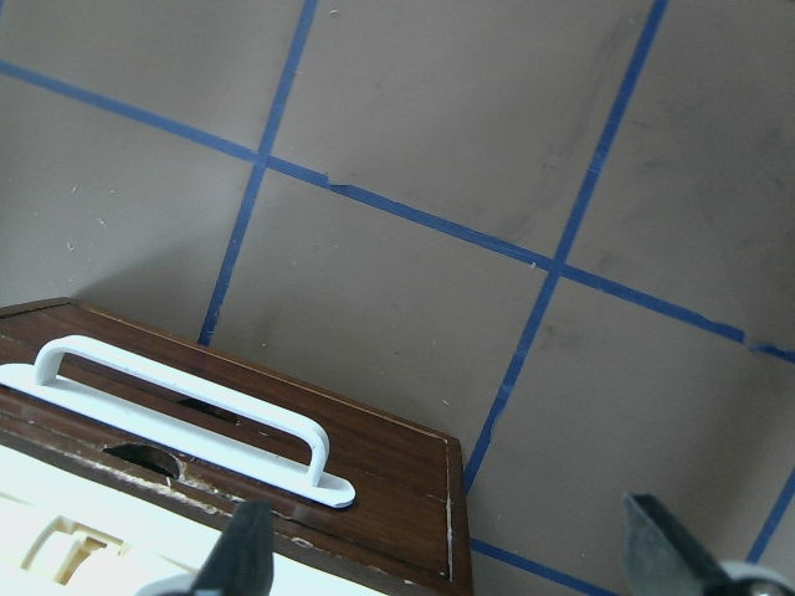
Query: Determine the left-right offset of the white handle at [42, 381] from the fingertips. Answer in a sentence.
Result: Seen from the wrist camera, the white handle at [42, 381] is offset from the fingertips by 8.1 inches to the left.
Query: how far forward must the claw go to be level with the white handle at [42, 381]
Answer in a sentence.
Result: Projected onto the approach axis, the distance from the fingertips to the white handle at [42, 381] comes to 5.9 inches.
